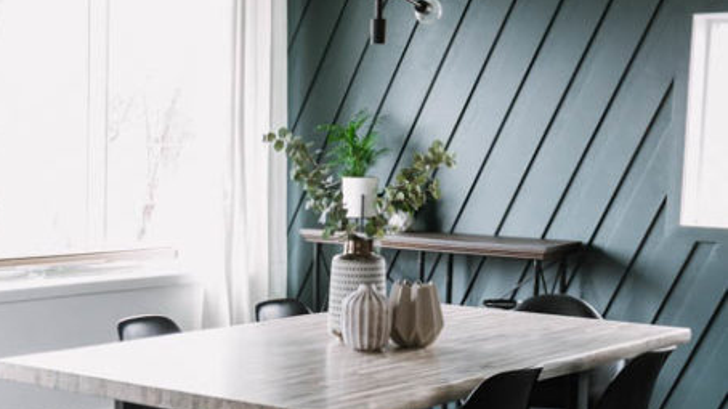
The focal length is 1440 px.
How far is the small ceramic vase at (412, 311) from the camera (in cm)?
406.2
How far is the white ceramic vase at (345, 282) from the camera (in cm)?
425.0
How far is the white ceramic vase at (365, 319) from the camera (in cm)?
402.3
